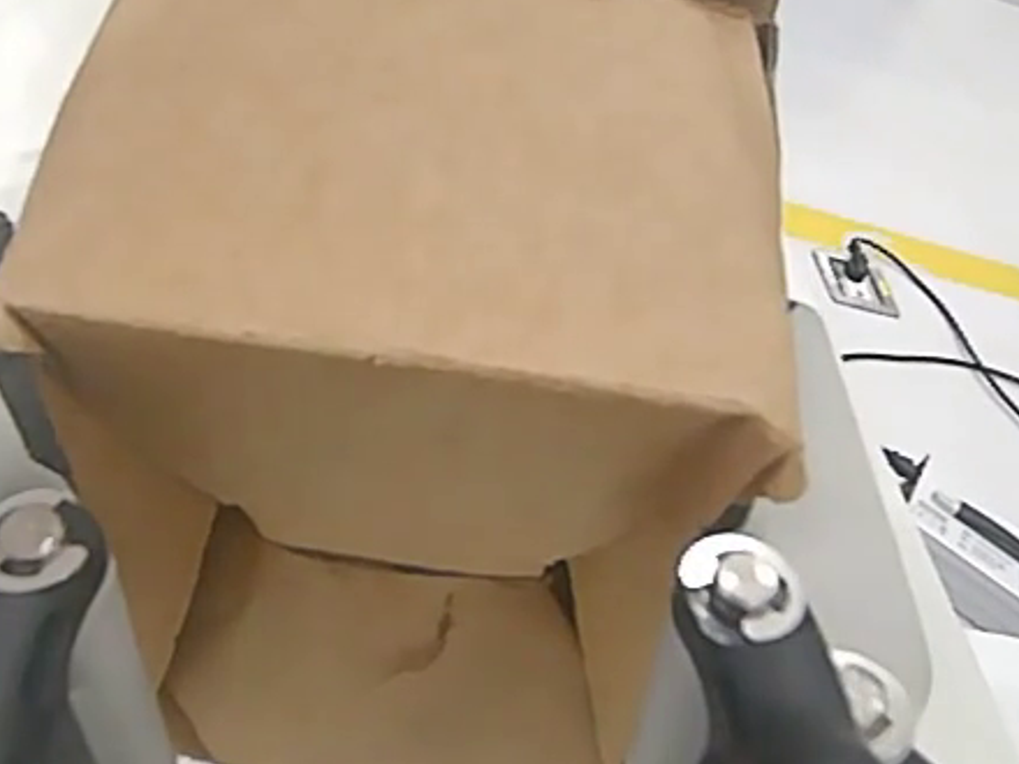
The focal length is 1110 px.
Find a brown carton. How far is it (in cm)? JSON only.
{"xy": [399, 267], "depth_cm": 10.6}
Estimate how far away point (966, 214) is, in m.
2.049
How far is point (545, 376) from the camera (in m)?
0.101
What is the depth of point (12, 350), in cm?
10.3
